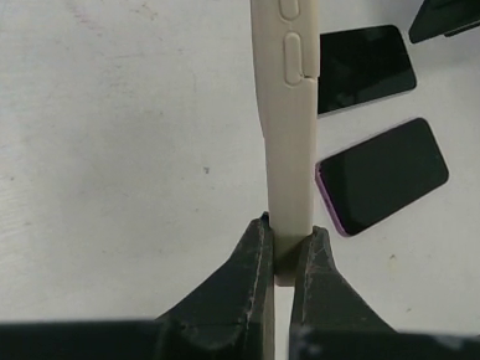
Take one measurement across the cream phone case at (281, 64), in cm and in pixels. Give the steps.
True size ≈ 1.2 cm
Endpoints: (255, 67), (319, 60)
Size in pixels = sqrt((319 - 255)^2 + (67 - 60)^2) = 64 px
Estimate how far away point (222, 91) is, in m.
0.385
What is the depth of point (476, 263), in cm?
50.0
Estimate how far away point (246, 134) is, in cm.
38.9
